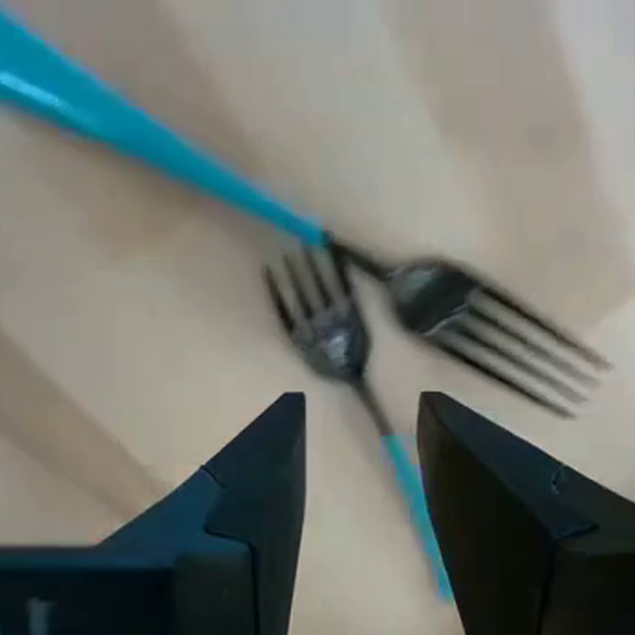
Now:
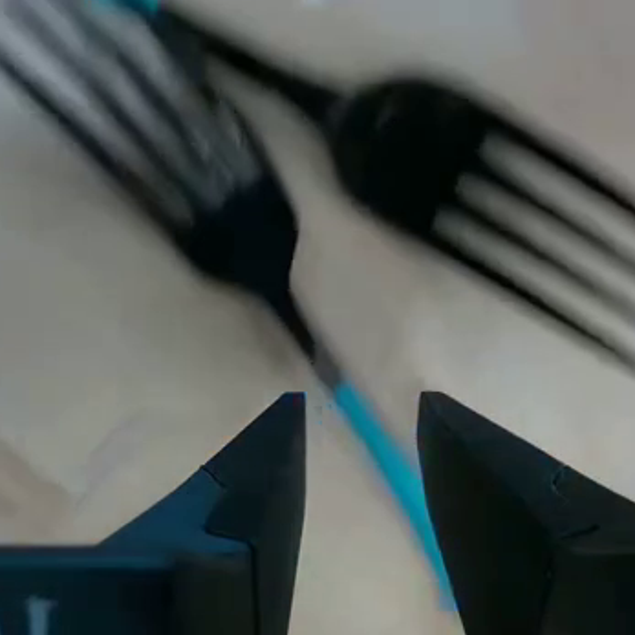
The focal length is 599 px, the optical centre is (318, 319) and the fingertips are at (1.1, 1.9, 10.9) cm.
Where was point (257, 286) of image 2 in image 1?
[345, 378]
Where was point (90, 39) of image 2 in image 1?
[304, 260]
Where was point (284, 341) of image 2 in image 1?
[358, 410]
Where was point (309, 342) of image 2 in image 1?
[372, 409]
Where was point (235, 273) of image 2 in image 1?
[333, 371]
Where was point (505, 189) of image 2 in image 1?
[482, 318]
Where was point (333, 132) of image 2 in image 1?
[393, 289]
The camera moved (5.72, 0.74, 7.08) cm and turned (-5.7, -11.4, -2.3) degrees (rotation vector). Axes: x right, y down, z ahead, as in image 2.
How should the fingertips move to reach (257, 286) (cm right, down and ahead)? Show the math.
Match in image 1: (345, 378)
Lens distortion: small
With the camera's turn undone = (345, 378) rotated by (5.7, 11.4, 2.3) degrees = (465, 322)
Shift in x = 465 - 257 = 208 px
Pixels from centre = 465 - 318 = 147 px
Depth = (focal length × move right - pixels from centre × move ahead) / shift = (599 × 5.72 - 147 × 7.08) / 208 = (3426.28 - 1040.76) / 208 = 2385.52 / 208 = 11.5 cm
Right of the camera = (x - centre x) × depth / focal length = (257 - 318) × 11.5 / 599 = -1.2 cm
Down from the camera = (y - centre y) × depth / focal length = (286 - 319) × 11.5 / 599 = -0.6 cm
From the fingertips = (right, down, depth) - fingertips = (-1.2, -0.6, 11.5) - (1.1, 1.9, 10.9) = (-2.3, -2.5, 0.6) cm
Between the fingers? no
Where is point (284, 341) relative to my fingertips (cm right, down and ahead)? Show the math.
Match in image 1: (358, 410)
Lens distortion: small
With the camera's turn undone = (358, 410) rotated by (5.7, 11.4, 2.3) degrees = (477, 356)
Shift in x = 477 - 284 = 193 px
Pixels from centre = 477 - 318 = 159 px
Depth = (focal length × move right - pixels from centre × move ahead) / shift = (599 × 5.72 - 159 × 7.08) / 193 = (3426.28 - 1125.72) / 193 = 2300.56 / 193 = 11.9 cm
Right of the camera = (x - centre x) × depth / focal length = (284 - 318) × 11.9 / 599 = -0.7 cm
Down from the camera = (y - centre y) × depth / focal length = (341 - 319) × 11.9 / 599 = 0.4 cm
From the fingertips = (right, down, depth) - fingertips = (-0.7, 0.4, 11.9) - (1.1, 1.9, 10.9) = (-1.8, -1.5, 1.0) cm
Between the fingers? maybe
